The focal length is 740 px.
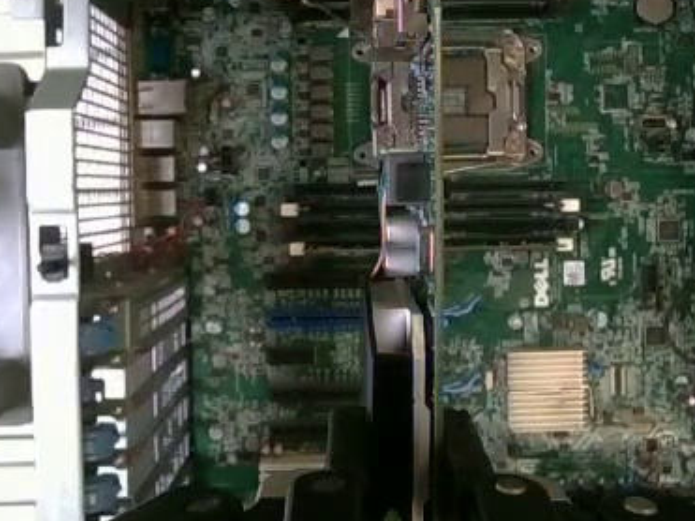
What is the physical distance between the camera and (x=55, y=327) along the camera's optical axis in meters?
0.26

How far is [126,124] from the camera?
354 mm

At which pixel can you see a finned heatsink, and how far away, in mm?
[553, 398], 407 mm

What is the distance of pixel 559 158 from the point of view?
1.309ft

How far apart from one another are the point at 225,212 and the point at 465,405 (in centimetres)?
16.8

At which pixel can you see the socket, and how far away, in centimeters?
[474, 96], 39.3 centimeters

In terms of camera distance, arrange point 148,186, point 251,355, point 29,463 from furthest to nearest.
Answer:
point 29,463, point 251,355, point 148,186

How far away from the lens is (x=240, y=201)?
1.305 feet

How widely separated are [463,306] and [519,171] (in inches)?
3.12

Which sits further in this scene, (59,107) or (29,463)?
(29,463)

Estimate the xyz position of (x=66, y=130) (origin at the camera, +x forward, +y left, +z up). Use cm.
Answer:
(24.9, 9.6, 4.4)

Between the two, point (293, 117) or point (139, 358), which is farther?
point (293, 117)

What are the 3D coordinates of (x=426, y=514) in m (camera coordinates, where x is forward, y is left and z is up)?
(0.150, -0.016, -0.050)

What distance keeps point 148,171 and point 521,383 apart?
0.23m

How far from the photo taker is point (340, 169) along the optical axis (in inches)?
15.65

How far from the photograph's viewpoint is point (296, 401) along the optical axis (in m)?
0.41

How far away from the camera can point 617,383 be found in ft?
1.35

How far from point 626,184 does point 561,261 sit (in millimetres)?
55

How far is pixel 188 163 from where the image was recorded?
1.290 feet
